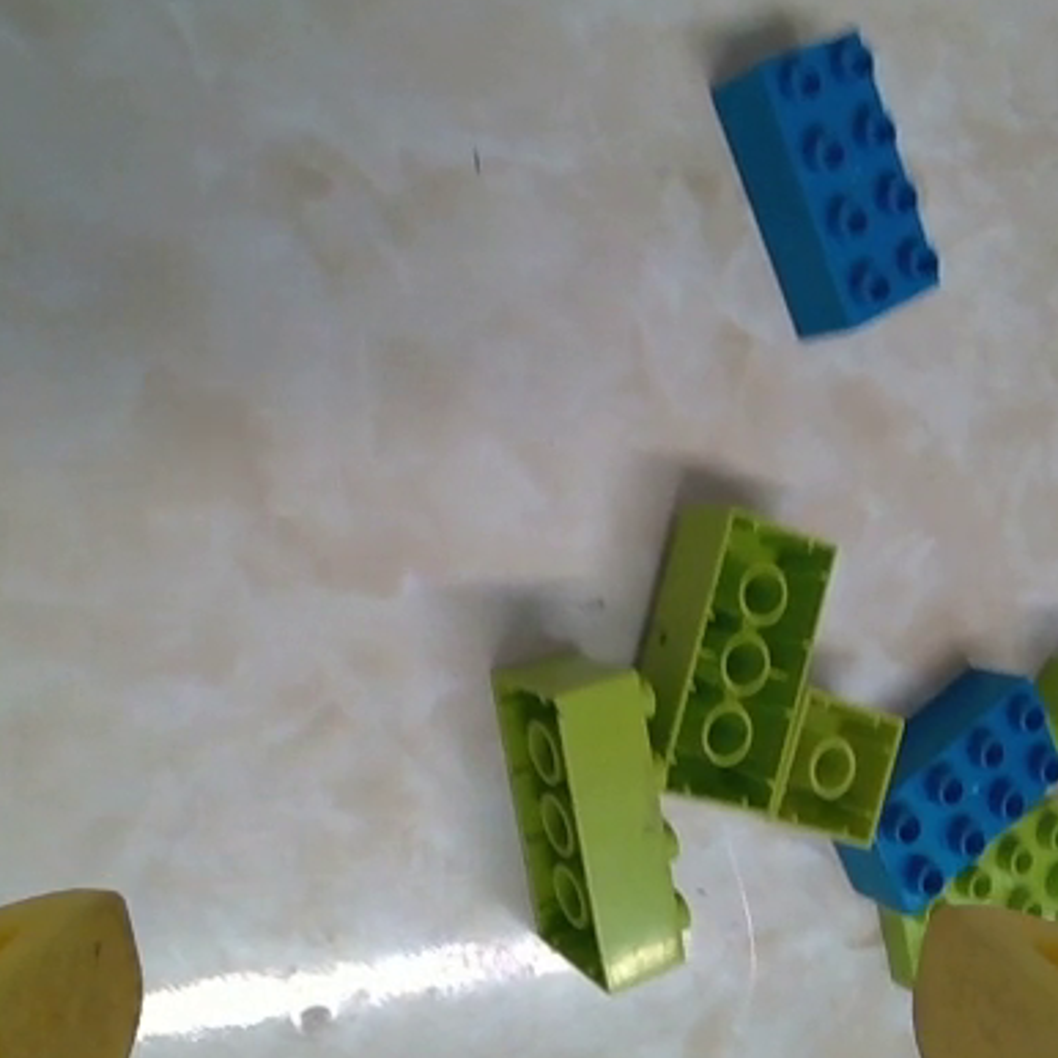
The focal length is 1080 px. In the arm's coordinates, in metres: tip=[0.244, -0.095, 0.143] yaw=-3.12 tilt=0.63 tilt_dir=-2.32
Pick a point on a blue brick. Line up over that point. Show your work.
Blue brick: at (804, 116)
Going straight down, the gripper lands at: (224, 720)
Error right in the image ≈ 0.123 m
Error up in the image ≈ 0.131 m
Image right, in the arm's axes = (cos(yaw), sin(yaw)) = (cos(-3.12), sin(-3.12)) = (-1.000, -0.022)
Image up, in the arm's axes = (-sin(yaw), cos(yaw)) = (0.022, -1.000)
Move = error right × image right + error up × image up = 0.123 × (-1.000, -0.022) + 0.131 × (0.022, -1.000) = (-0.120, -0.134) m
New position = tip + move = (0.244, -0.095) + (-0.120, -0.134) = (0.124, -0.229) m
Length of the move = √((-0.120)² + (-0.134)²) = 0.180 m
Lined up to begin with (within 0.02 m)? 0.180 ≥ 0.02, so no
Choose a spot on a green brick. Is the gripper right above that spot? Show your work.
Green brick: at (574, 714)
Going straight down, the gripper lands at: (224, 720)
Error right in the image ≈ 0.060 m
Error up in the image ≈ 0.002 m
Image right, in the arm's axes = (cos(yaw), sin(yaw)) = (cos(-3.12), sin(-3.12)) = (-1.000, -0.022)
Image up, in the arm's axes = (-sin(yaw), cos(yaw)) = (0.022, -1.000)
Move = error right × image right + error up × image up = 0.060 × (-1.000, -0.022) + 0.002 × (0.022, -1.000) = (-0.060, -0.003) m
New position = tip + move = (0.244, -0.095) + (-0.060, -0.003) = (0.184, -0.098) m
Length of the move = √((-0.060)² + (-0.003)²) = 0.060 m
Lined up (within 0.02 m)? 0.060 ≥ 0.02, so no
